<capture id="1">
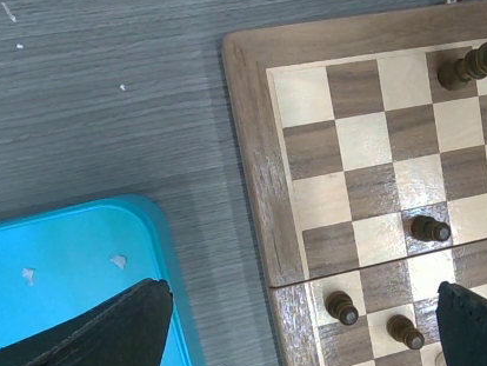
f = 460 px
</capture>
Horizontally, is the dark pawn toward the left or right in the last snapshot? Right
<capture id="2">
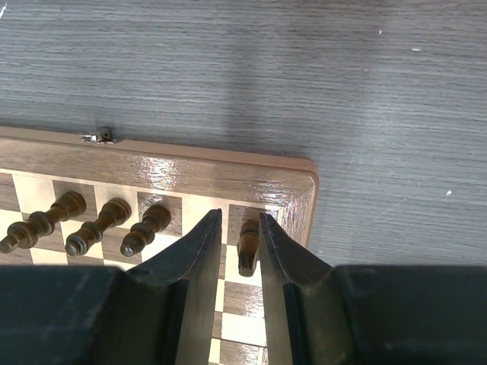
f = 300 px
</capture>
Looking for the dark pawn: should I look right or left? Left
